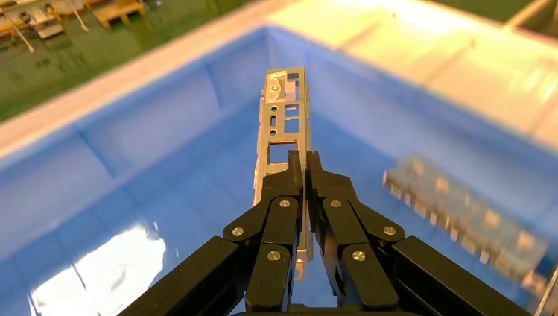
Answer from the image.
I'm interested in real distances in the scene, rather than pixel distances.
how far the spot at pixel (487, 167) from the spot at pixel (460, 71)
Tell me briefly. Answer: The distance is about 202 mm.
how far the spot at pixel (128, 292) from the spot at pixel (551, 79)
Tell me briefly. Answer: The distance is about 484 mm.
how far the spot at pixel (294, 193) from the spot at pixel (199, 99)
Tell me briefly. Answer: The distance is about 222 mm.
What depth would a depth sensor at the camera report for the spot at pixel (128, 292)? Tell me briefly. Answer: 240 mm.
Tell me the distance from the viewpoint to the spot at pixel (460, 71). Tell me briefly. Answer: The depth is 391 mm.
